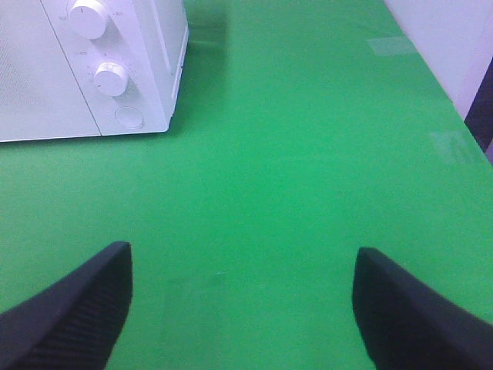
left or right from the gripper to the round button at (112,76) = Left.
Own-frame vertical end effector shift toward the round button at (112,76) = Up.
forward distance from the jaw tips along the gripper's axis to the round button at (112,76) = 34.8 cm.
